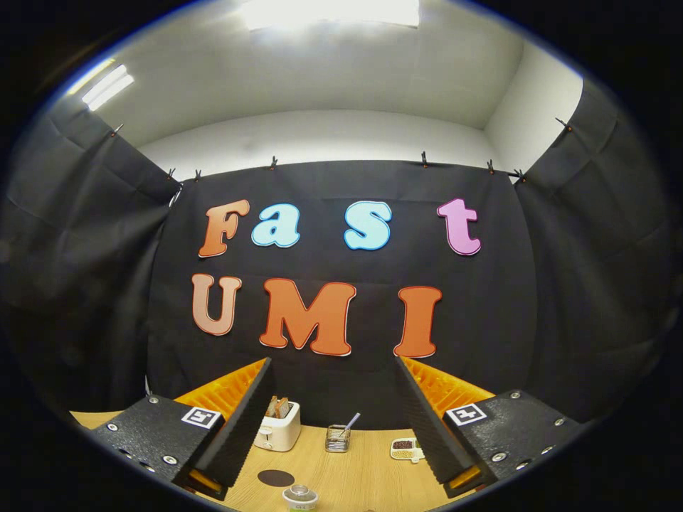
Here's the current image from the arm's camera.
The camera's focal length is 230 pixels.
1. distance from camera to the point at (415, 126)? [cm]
175 centimeters
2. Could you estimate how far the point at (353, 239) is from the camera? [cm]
86 centimeters
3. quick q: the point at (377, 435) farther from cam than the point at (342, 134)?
No
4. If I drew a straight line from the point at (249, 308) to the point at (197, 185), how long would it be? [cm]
101 centimeters
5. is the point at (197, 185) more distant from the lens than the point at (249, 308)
Yes
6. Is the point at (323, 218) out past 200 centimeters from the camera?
No
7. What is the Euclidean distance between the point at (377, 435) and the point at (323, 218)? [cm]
99 centimeters
